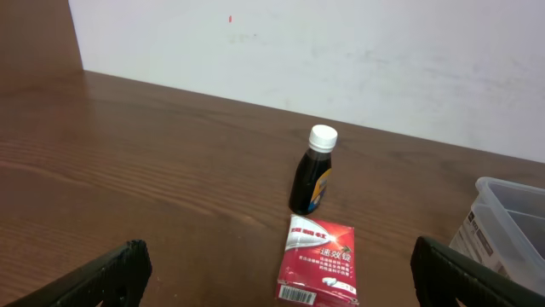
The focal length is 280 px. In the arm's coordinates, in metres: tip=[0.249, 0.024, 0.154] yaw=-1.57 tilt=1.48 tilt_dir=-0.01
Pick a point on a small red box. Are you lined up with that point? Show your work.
Small red box: at (319, 261)
Going straight down, the gripper lands: below the picture
Offset right in the picture ≈ 0.063 m
Offset up in the picture ≈ 0.101 m
Picture right, in the arm's axes = (cos(yaw), sin(yaw)) = (cos(-1.57), sin(-1.57)) = (0.001, -1.000)
Picture up, in the arm's axes = (-sin(yaw), cos(yaw)) = (1.000, 0.001)
Move = offset right × picture right + offset up × picture up = 0.063 × (0.001, -1.000) + 0.101 × (1.000, 0.001) = (0.101, -0.063) m
New position = tip + move = (0.249, 0.024) + (0.101, -0.063) = (0.350, -0.039) m
Distance to move = √(0.101² + (-0.063)²) = 0.119 m
Lined up (within 0.02 m)? 0.119 ≥ 0.02, so no
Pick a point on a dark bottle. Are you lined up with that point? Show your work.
Dark bottle: at (314, 170)
Going straight down, the gripper lands: below the picture
Offset right in the picture ≈ 0.062 m
Offset up in the picture ≈ 0.200 m
Picture right, in the arm's axes = (cos(yaw), sin(yaw)) = (cos(-1.57), sin(-1.57)) = (0.001, -1.000)
Picture up, in the arm's axes = (-sin(yaw), cos(yaw)) = (1.000, 0.001)
Move = offset right × picture right + offset up × picture up = 0.062 × (0.001, -1.000) + 0.200 × (1.000, 0.001) = (0.200, -0.062) m
New position = tip + move = (0.249, 0.024) + (0.200, -0.062) = (0.449, -0.038) m
Distance to move = √(0.200² + (-0.062)²) = 0.209 m
Lined up (within 0.02 m)? 0.209 ≥ 0.02, so no
